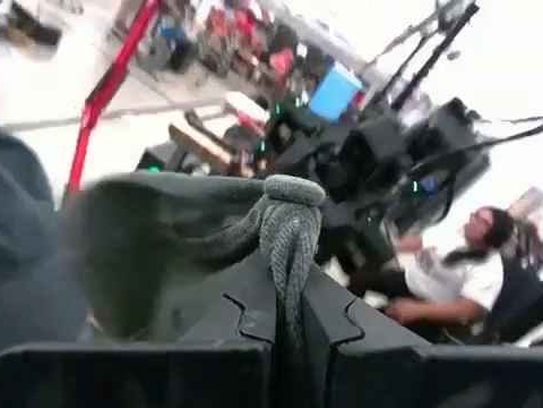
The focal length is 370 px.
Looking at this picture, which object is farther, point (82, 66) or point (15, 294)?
point (82, 66)

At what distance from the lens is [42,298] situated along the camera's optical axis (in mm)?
315

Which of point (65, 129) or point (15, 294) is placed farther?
point (65, 129)

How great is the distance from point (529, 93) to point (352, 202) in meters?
3.835

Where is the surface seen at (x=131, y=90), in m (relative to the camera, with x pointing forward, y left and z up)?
(4.065, 1.602, 1.299)

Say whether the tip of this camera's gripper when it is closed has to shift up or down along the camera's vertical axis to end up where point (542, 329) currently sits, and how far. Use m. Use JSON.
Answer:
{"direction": "down", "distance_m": 0.165}

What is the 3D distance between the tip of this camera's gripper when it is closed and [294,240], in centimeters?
1.9

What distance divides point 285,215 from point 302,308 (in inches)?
1.22

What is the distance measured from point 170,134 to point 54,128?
4.752 feet

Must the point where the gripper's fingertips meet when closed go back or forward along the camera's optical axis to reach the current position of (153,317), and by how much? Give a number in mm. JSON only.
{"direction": "forward", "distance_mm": 34}

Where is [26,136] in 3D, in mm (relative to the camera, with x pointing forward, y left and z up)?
(2262, 1607, 442)

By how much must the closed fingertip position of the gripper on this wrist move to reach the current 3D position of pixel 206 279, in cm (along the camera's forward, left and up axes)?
(2.1, 2.5, -0.7)

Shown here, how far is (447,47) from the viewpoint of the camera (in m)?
1.458

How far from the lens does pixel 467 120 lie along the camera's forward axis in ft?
1.253

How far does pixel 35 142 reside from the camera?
7.479 feet

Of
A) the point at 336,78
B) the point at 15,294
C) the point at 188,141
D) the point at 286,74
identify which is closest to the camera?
the point at 15,294

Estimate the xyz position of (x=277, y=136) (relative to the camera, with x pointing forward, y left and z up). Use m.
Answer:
(0.415, -0.006, 0.075)

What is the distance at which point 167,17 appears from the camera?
16.728 feet

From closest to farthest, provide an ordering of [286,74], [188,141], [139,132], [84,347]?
[84,347], [188,141], [286,74], [139,132]

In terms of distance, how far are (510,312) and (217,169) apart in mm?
1258

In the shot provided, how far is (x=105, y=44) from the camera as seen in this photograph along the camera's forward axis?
4777mm

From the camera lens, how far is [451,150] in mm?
364

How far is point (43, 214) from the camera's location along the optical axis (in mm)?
331

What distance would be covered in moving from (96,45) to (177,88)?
1142 mm

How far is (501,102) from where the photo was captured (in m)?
3.492

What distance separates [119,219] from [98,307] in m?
0.043
